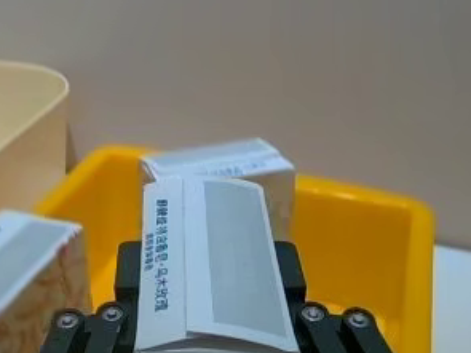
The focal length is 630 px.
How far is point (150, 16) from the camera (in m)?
0.41
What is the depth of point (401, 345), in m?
0.22
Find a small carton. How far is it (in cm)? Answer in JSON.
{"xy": [216, 333], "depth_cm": 13.6}
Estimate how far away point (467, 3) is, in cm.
33.7
